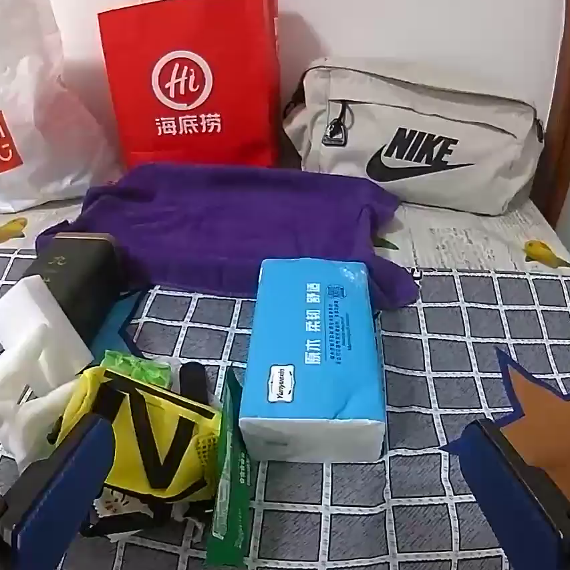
hey which is further back, the purple towel at pixel 202,228 or the tissue pack at pixel 313,400
Tell me briefly.

Probably the purple towel.

Work out how far the red bag at pixel 190,62 is from the camera's viewpoint. (in inches) A rough figure will do. Tell me briefly.

It's 18in away.

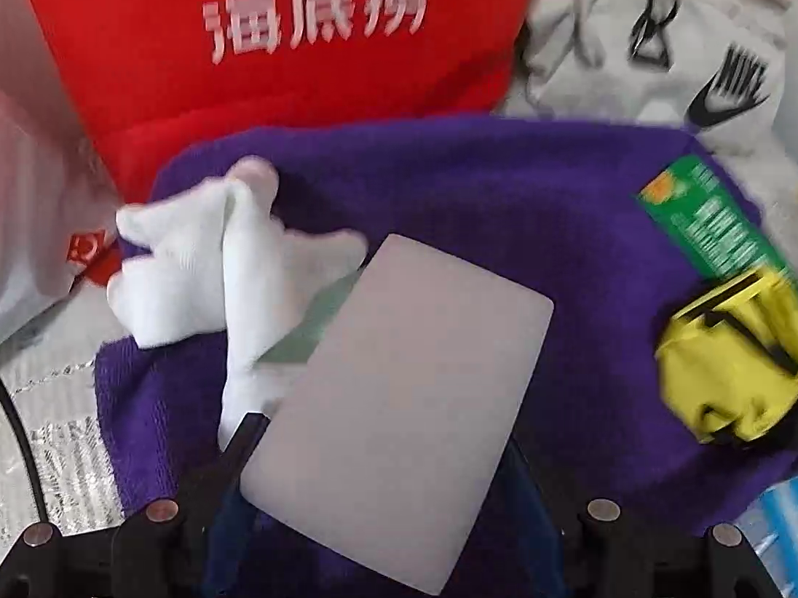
hey which is further back, the white cloth at pixel 220,265 or the white foam block at pixel 378,455
Tell me briefly.

Probably the white cloth.

